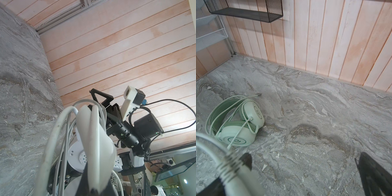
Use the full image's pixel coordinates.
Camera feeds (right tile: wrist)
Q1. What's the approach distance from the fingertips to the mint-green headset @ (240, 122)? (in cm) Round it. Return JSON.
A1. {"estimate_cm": 21}

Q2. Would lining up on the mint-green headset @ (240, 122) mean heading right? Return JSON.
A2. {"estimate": false}

